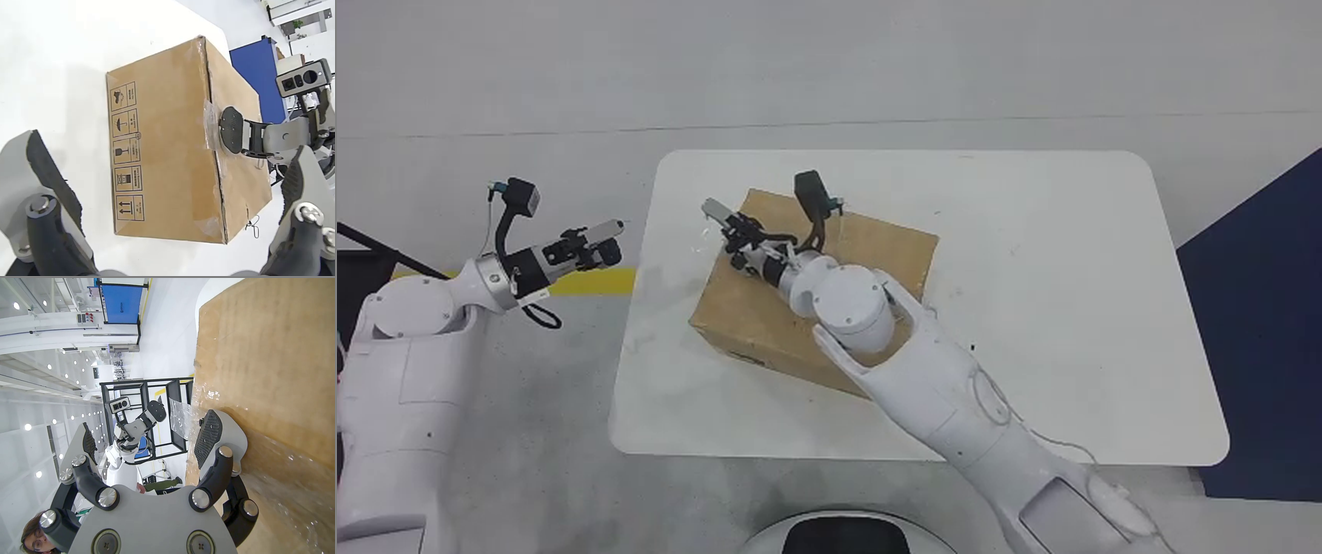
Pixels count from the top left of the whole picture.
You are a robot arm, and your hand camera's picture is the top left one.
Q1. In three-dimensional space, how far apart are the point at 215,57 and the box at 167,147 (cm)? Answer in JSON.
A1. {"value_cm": 13.2}

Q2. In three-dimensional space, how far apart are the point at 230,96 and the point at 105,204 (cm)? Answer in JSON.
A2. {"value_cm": 23.0}

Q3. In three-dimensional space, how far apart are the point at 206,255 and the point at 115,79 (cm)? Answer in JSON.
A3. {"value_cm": 43.2}

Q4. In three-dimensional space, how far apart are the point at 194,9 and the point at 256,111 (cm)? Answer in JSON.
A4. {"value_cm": 247.6}

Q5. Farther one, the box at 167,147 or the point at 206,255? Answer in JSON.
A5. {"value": "point at 206,255"}

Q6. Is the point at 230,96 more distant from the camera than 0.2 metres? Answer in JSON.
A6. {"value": true}

